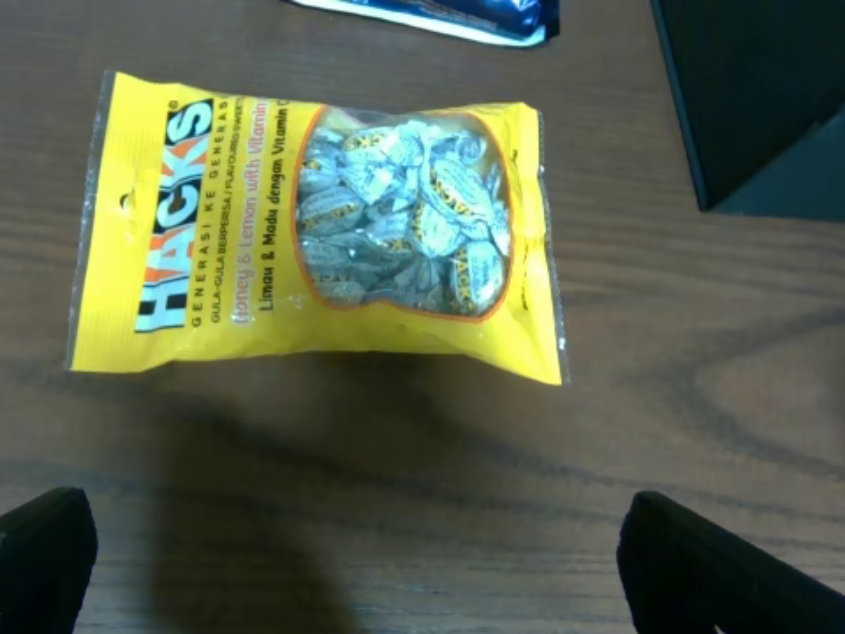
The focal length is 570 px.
What is the projected distance from the fingertips to the bag at (303,228) along the approach direction (centimetres)? Digits only. 10.9
For alignment with the bag at (303,228), would you move the gripper left or right? left
up or down, tool frame, gripper line to the bag at (303,228), how far
Give it in centimetres. Digits only. Count down as positive. -1.6
